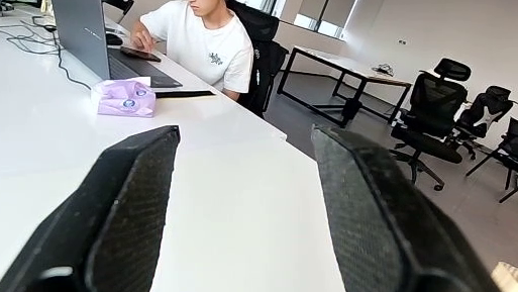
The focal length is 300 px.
To pick up the purple tissue pack at pixel column 118, row 97, how wide is it across? -> 7.6cm.
I'm curious how long the purple tissue pack at pixel column 118, row 97 is. -> 12.7cm.
what is distance of the purple tissue pack at pixel column 118, row 97 to the camera -> 64.6cm.
